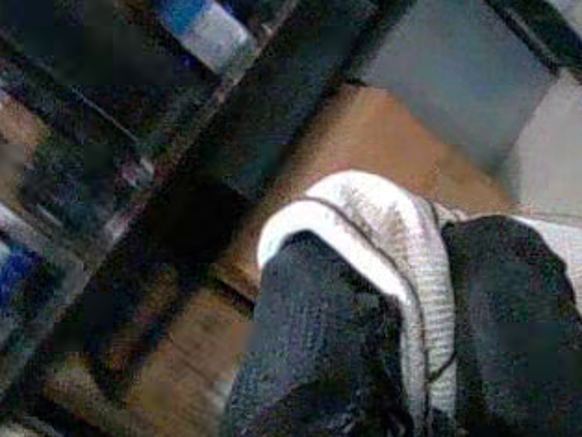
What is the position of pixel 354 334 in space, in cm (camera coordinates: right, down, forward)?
(0.6, 1.0, 6.9)

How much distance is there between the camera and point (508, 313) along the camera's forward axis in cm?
7.1

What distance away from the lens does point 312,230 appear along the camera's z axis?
8.0 cm

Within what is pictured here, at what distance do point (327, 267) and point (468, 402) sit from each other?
0.019 meters

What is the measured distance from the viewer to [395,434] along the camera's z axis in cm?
6.6

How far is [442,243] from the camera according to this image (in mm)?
81

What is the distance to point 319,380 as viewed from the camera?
66mm

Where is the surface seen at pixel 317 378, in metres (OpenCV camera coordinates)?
(0.002, 0.014, 0.066)

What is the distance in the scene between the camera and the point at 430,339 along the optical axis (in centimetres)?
7.4

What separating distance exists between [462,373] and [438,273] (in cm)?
1.1

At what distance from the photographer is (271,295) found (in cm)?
7.6

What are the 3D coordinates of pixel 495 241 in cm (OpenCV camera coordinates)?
(2.3, 0.3, 8.2)

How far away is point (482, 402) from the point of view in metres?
0.067

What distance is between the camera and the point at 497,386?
0.066 metres
